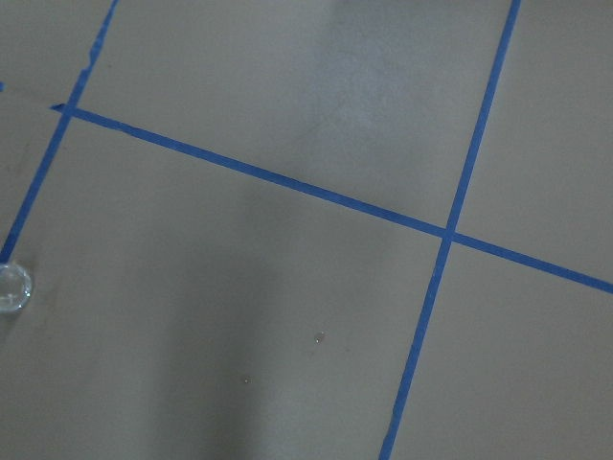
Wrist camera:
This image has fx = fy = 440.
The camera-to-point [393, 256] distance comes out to 44 cm.
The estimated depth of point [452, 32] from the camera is 47 cm.
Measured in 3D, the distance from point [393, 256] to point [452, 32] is 25 cm.
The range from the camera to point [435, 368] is 43 cm.
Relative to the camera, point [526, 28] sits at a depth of 48 cm.
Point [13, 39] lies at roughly 45 cm from the camera.
